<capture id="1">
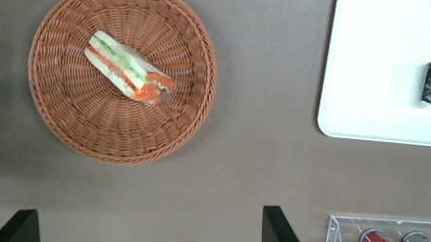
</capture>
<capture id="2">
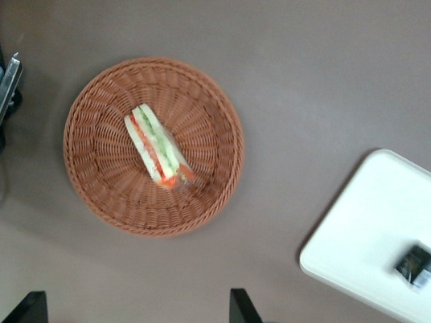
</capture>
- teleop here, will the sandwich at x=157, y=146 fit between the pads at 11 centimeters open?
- yep
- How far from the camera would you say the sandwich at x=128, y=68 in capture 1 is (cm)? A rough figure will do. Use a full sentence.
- The sandwich at x=128, y=68 in capture 1 is at a depth of 54 centimeters.
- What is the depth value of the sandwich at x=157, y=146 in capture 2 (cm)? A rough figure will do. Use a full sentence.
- The sandwich at x=157, y=146 in capture 2 appears at a camera distance of 47 centimeters.
